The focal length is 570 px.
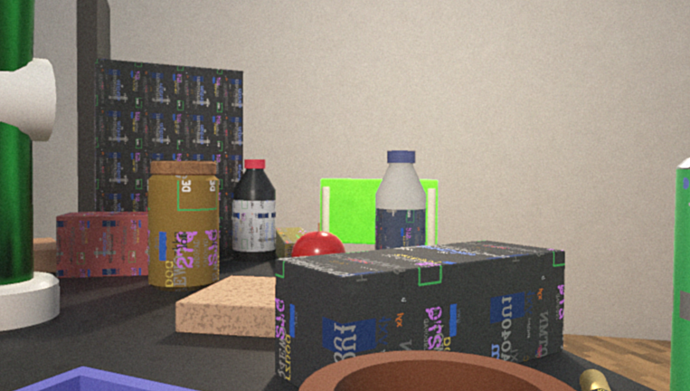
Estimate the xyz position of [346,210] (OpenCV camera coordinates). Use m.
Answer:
(0.007, 0.054, 2.052)

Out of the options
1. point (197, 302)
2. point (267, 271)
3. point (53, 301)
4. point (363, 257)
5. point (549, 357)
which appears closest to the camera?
point (363, 257)

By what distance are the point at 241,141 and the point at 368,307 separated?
0.590 meters

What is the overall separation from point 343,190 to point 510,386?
1832 millimetres

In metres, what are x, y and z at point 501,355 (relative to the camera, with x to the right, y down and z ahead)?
(0.101, 0.103, 0.370)

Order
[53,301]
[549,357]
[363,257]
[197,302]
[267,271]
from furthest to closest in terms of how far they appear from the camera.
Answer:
[267,271] → [53,301] → [197,302] → [549,357] → [363,257]

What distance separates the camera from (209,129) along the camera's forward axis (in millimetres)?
834

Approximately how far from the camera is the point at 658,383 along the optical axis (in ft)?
7.902

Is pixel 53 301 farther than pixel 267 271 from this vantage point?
No

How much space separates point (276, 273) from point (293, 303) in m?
0.026

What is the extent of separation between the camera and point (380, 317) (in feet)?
1.021

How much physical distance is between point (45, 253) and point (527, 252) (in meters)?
0.577

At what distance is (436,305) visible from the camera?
0.335 meters

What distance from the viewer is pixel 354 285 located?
0.985 feet

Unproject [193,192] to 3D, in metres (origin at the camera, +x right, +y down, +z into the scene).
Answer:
(-0.158, -0.003, 0.595)

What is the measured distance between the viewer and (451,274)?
34.1cm

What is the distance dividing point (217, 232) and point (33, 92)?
0.238m

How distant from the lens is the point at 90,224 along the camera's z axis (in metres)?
0.673

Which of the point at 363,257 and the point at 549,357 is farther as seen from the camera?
the point at 549,357

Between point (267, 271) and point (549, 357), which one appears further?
point (267, 271)

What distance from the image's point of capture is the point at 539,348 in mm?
393

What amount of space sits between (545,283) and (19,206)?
16.05 inches

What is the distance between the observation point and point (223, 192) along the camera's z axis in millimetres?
846
